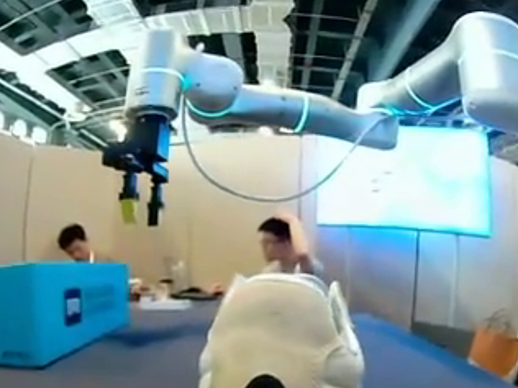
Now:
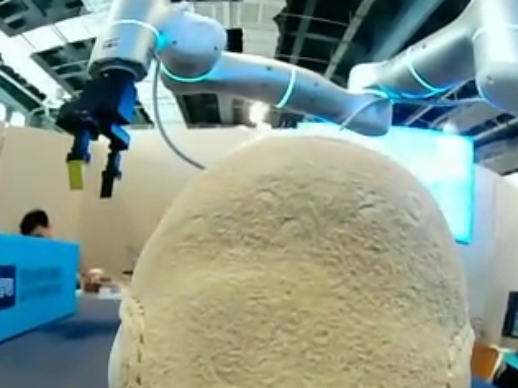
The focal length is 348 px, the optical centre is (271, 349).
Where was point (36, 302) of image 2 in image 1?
[97, 316]
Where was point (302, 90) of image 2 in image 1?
[315, 116]
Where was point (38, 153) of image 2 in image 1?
[68, 170]
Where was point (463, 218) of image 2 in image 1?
[482, 212]
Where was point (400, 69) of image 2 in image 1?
[400, 89]
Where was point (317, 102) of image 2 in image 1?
[330, 124]
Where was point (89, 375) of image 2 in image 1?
[157, 374]
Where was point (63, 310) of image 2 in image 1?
[118, 321]
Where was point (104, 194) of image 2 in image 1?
[151, 223]
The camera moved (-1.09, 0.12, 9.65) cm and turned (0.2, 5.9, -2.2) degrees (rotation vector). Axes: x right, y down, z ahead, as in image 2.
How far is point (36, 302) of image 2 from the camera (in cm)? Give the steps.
Match in image 1: (97, 316)
Lens distortion: too large to triangulate
Depth ≈ 43.9 cm
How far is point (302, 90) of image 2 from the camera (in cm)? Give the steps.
Match in image 1: (315, 116)
Lens distortion: too large to triangulate
Depth ≈ 51.5 cm
